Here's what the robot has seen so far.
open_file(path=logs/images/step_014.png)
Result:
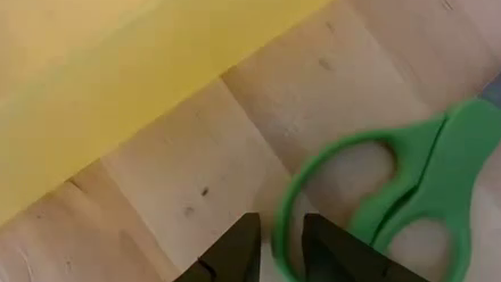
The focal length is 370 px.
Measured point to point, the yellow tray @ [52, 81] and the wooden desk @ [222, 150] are 5.4 centimeters apart.
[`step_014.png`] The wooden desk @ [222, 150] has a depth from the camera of 10.9 centimeters.
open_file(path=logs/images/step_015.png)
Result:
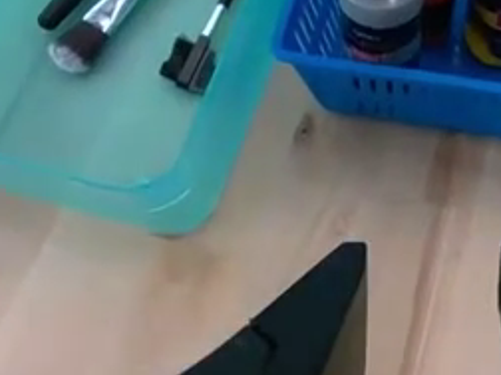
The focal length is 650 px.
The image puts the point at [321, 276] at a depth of 9.0 centimeters.
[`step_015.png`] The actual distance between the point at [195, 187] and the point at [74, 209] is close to 7.2 centimeters.
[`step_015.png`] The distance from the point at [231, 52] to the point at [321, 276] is 18.6 centimeters.
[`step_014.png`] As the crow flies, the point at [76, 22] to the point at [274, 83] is 6.2 centimeters.
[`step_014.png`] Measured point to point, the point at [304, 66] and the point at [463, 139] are 5.1 centimeters apart.
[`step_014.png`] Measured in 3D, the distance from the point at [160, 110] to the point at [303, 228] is 5.4 centimeters.
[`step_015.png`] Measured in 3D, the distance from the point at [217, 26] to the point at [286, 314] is 27.5 centimeters.
